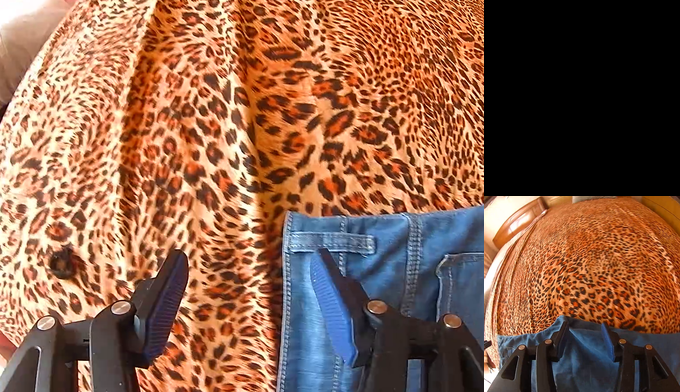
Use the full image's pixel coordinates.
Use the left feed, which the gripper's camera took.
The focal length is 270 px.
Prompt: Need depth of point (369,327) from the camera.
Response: approx. 67 millimeters

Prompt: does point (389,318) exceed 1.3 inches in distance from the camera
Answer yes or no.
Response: yes

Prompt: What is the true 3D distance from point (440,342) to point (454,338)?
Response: approx. 5 millimeters

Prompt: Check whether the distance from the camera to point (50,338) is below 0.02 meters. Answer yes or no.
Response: no

